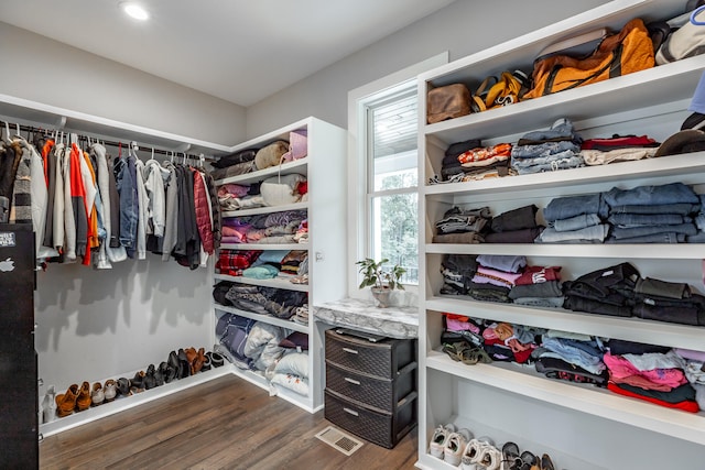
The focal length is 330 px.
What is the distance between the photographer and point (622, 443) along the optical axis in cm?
160

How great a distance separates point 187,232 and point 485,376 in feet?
7.79

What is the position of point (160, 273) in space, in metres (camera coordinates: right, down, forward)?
(-1.79, 0.36, 3.04)

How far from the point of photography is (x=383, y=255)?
8.58 feet

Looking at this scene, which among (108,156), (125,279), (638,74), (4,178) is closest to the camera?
(638,74)

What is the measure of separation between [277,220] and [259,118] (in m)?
1.41

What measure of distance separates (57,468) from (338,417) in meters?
1.60

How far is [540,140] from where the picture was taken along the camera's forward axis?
1.57m

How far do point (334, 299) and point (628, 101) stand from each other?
210 centimetres

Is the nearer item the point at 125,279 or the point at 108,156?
the point at 108,156

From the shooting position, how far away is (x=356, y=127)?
2662 mm

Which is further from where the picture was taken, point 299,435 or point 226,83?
point 226,83

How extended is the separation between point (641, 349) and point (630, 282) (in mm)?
284

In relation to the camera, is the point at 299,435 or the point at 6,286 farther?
the point at 299,435

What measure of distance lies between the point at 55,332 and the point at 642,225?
146 inches

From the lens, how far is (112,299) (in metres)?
2.77

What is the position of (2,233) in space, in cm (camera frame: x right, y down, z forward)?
(-143, 0, 133)

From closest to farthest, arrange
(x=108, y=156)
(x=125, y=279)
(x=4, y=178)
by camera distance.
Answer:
(x=4, y=178)
(x=108, y=156)
(x=125, y=279)

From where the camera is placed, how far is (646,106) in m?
1.51

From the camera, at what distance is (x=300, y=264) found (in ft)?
8.79

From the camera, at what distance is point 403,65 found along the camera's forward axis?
2387 mm

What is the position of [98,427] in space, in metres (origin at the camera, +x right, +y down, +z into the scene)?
(-1.73, 1.31, 2.22)

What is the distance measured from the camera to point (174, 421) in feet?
7.52
